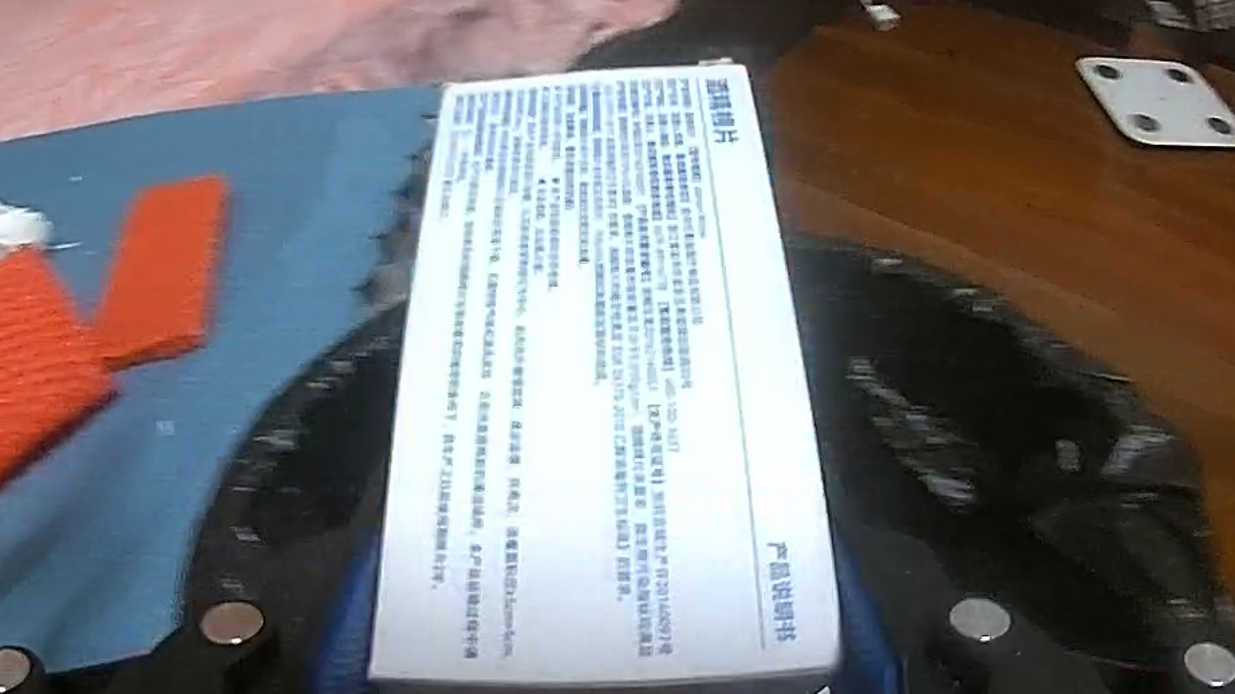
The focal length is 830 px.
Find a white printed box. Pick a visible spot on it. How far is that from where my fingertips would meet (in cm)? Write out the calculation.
Where the fingertips would meet: at (610, 480), depth ≈ 12.9 cm
White printed box: at (604, 385), depth ≈ 10.5 cm
Forward = object depth - fingertip depth = 10.5 - 12.9 = -2.4 cm
Right of the fingertips ≈ -0.1 cm
Down from the fingertips ≈ -2.0 cm
Straight-line distance = sqrt(forward^2 + right^2 + down^2) = sqrt((-2.4)^2 + (-0.1)^2 + (-2.0)^2) = 3.1 cm
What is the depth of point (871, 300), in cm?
34.5
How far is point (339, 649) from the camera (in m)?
0.075
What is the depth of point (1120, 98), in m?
1.286
